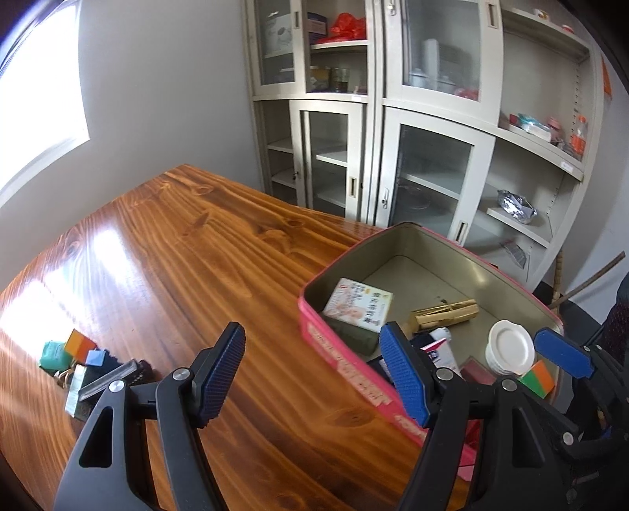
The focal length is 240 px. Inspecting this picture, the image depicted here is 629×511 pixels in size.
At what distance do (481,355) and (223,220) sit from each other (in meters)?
0.424

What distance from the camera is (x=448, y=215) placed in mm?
1005

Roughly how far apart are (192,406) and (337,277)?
0.621 ft

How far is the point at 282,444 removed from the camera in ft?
0.500

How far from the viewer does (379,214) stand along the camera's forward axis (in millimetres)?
1093

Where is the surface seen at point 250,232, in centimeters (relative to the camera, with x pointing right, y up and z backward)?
(-9.2, 4.7, -36.6)

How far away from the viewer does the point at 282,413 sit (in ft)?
0.568

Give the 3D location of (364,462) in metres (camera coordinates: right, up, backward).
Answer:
(0.043, -0.156, -0.138)

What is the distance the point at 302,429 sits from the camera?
0.533 ft

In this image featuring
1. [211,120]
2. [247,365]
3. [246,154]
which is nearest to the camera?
[247,365]

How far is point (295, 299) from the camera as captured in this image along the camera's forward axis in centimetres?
26.6

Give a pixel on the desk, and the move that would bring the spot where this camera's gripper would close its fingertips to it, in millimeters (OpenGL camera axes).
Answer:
(177, 244), offset (-216, 65, -222)

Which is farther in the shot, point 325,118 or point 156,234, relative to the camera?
point 325,118

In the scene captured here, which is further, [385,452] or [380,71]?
[380,71]

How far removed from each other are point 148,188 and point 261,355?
2.073 ft

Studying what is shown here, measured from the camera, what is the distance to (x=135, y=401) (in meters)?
0.057

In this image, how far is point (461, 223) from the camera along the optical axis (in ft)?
2.630

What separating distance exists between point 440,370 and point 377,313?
11.7 centimetres
